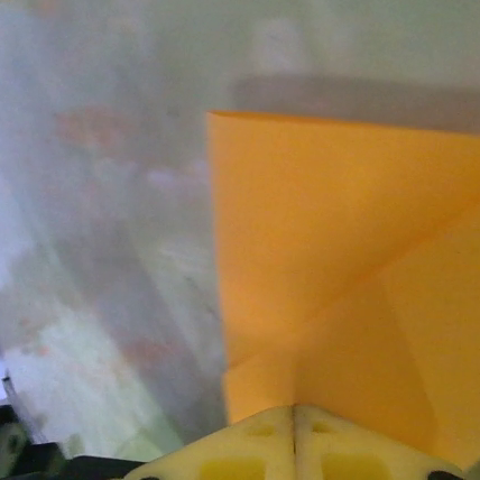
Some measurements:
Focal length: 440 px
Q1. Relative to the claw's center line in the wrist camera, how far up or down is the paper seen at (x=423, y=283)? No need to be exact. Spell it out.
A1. Up by four centimetres.

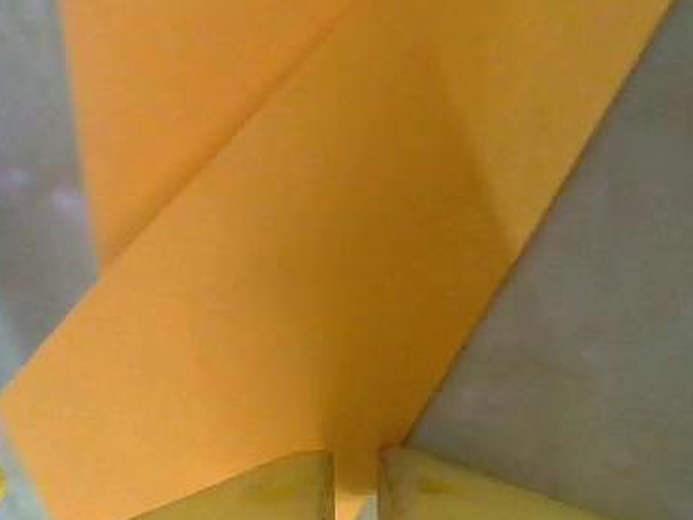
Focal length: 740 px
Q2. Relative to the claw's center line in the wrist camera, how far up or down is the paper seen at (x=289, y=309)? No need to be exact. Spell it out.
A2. Up by two centimetres.

